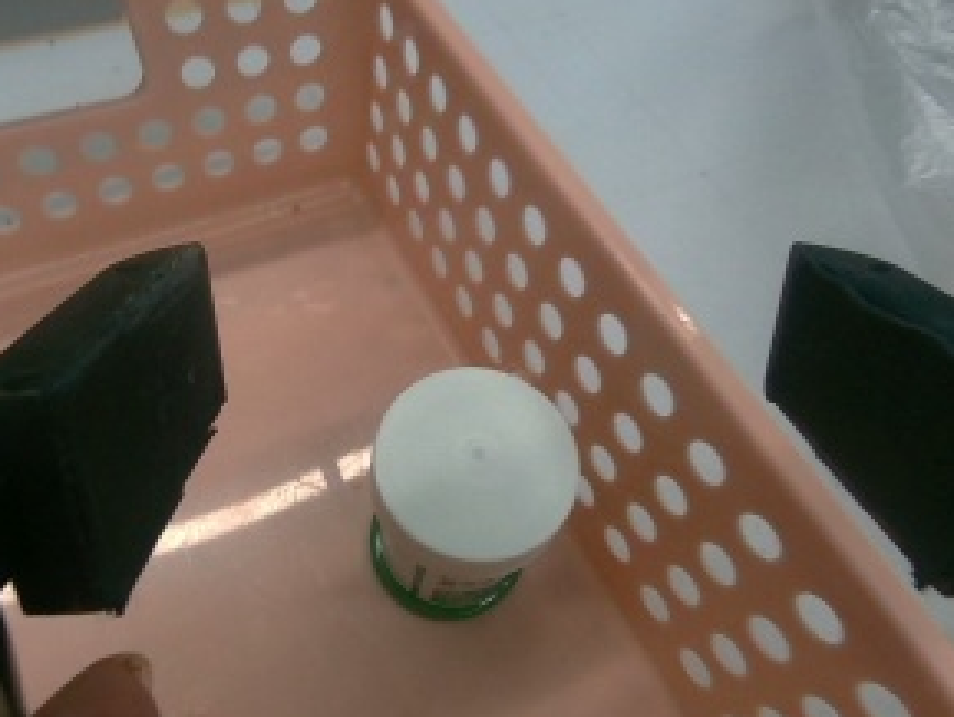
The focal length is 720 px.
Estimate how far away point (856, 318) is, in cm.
8.4
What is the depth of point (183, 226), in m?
0.221
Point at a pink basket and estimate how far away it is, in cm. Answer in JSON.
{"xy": [684, 467], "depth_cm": 13.5}
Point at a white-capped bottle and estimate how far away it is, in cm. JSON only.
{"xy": [477, 484], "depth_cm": 13.5}
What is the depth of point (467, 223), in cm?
18.2
